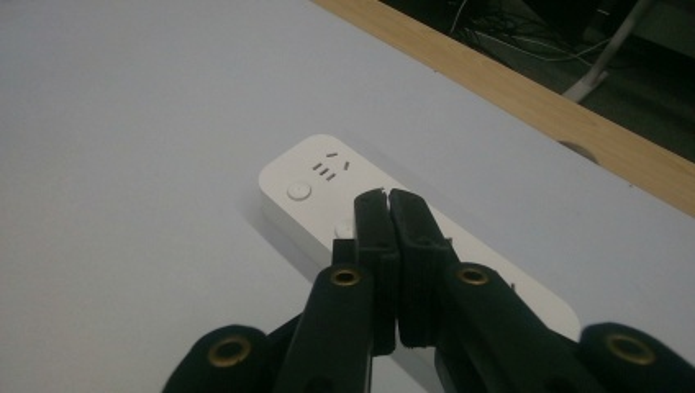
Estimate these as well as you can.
Query: Give me the range from the camera to the spot at 68,154.
Result: Roughly 269 millimeters
Query: What's the distance to the spot at 168,189 from the camera position?
Result: Roughly 257 millimeters
Query: Need to know if the spot at 168,184 is further from the camera than the spot at 435,331. (yes/no)
Result: Yes
Query: Looking at this photo, what's the depth of the spot at 484,241?
Result: Roughly 248 millimeters
Query: I want the depth gap: how far behind the spot at 495,262 is the spot at 458,95?
Result: Roughly 135 millimeters
